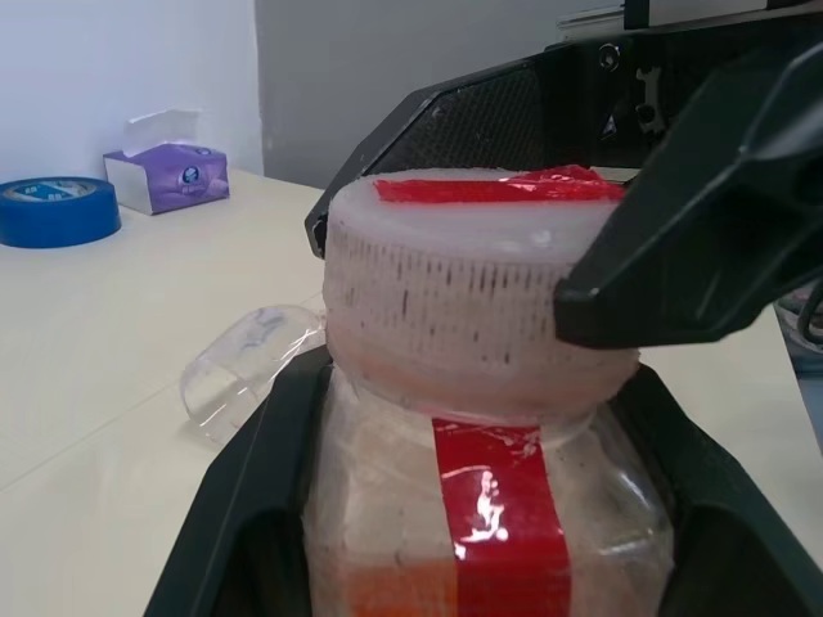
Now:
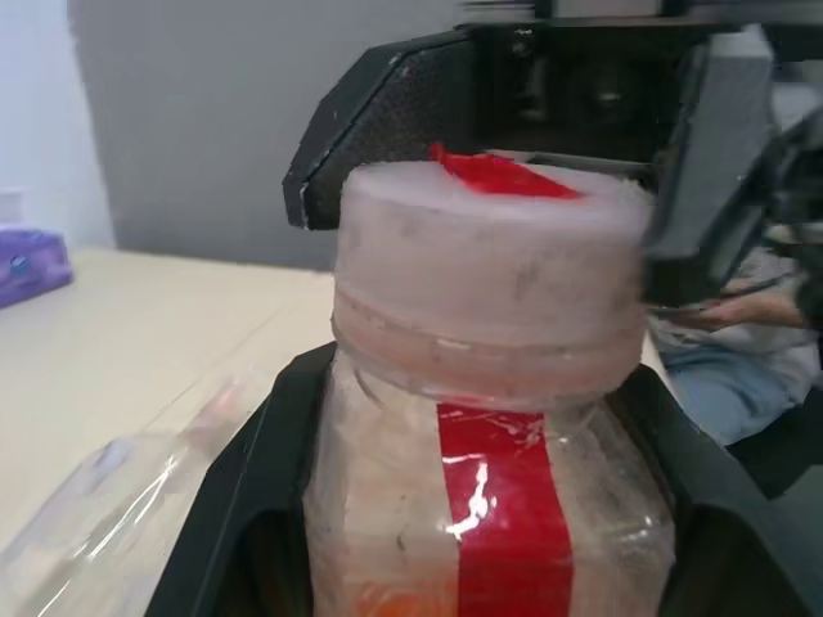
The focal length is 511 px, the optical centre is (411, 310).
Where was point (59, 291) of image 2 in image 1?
[218, 203]
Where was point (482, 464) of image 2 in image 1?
moved
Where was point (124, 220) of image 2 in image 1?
[273, 150]
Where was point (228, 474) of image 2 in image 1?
on the gripper
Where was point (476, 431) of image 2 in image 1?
moved
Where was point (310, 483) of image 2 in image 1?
on the gripper
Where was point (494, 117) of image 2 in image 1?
moved
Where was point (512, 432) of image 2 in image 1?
moved
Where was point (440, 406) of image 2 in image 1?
moved
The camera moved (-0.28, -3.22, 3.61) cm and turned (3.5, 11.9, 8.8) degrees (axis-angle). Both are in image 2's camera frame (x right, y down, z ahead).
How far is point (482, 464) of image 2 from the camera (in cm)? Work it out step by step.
Match in image 1: it moved, so can't triangulate
Estimated depth ~ 6.1 cm
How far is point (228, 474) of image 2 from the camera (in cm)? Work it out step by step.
Match in image 1: it moves with the camera, so can't triangulate
Estimated depth ~ 6.4 cm
